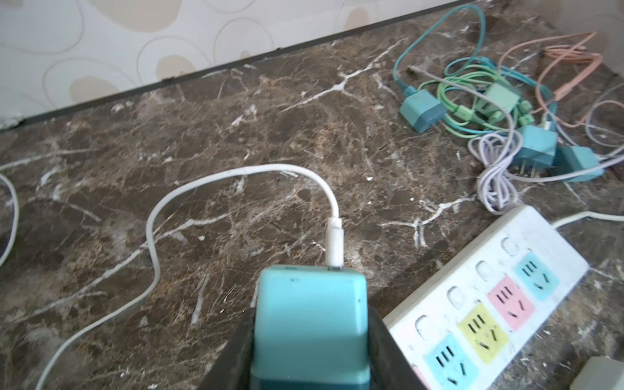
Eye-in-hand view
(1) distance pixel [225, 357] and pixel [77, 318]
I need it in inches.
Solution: Close to 9.4 inches.
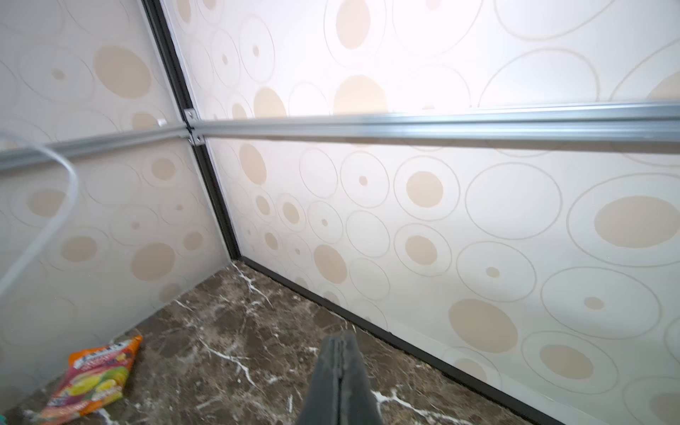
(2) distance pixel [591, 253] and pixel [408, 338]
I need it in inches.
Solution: Close to 13.9 inches.
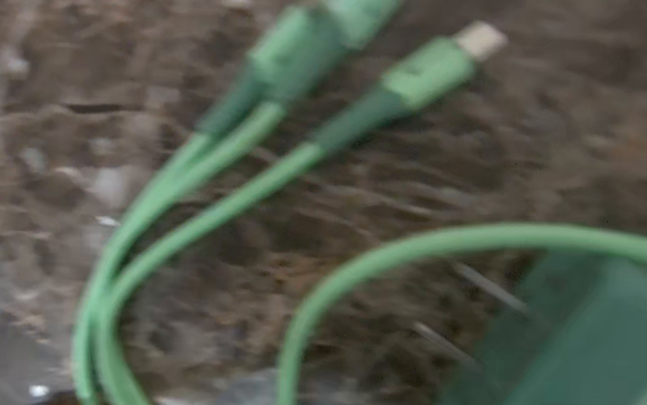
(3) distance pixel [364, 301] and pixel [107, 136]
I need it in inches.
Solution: Close to 2.9 inches.
